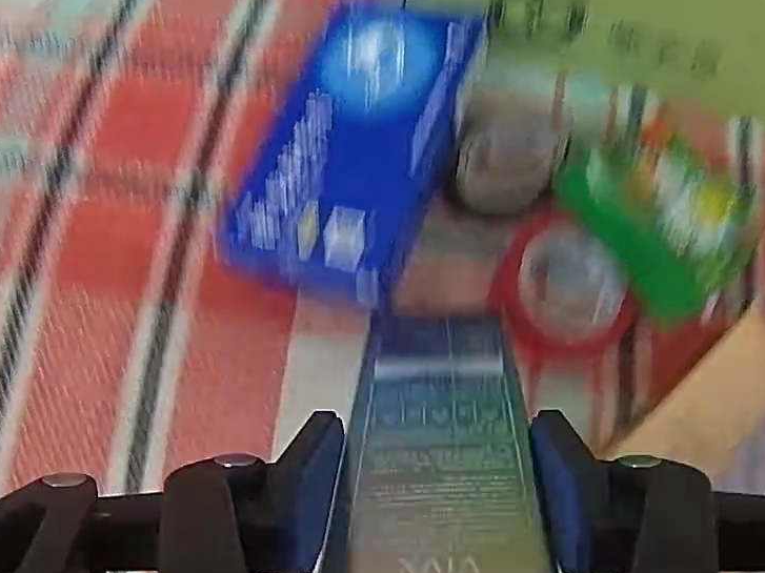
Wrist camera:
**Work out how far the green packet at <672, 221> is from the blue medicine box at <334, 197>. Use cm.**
around 11.0 cm

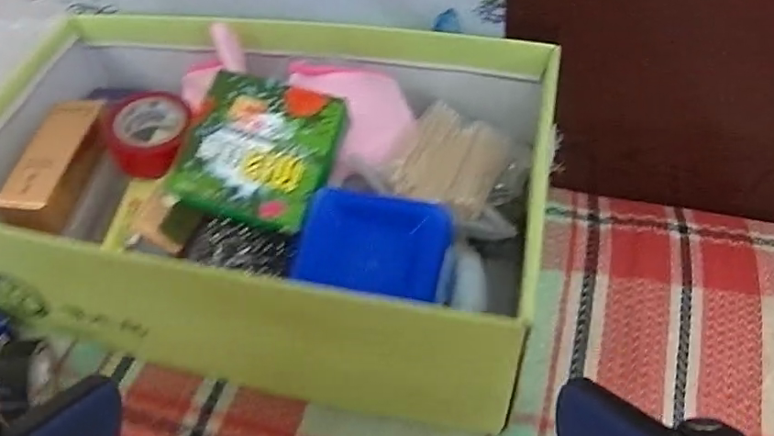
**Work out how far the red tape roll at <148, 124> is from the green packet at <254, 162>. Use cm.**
around 9.3 cm

